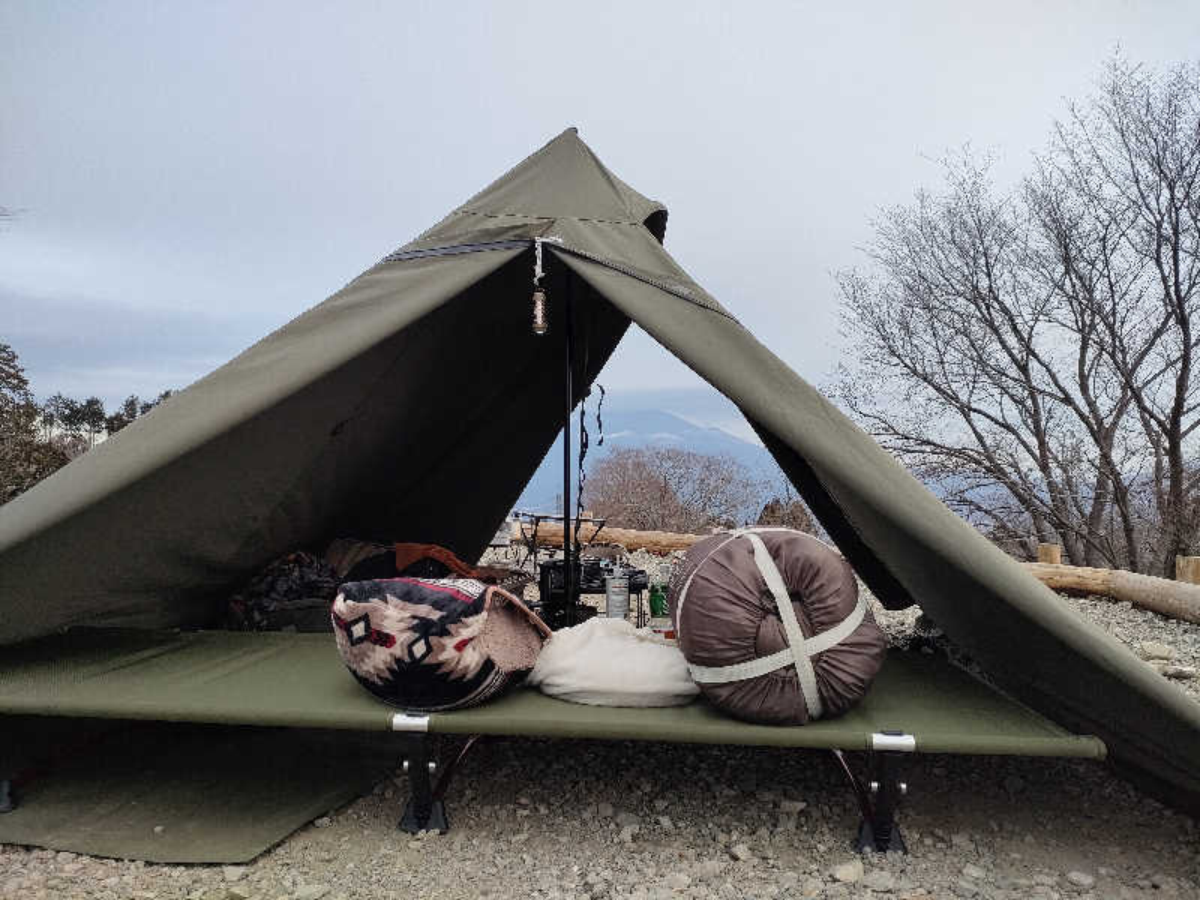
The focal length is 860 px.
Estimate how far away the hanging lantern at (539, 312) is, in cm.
273.2
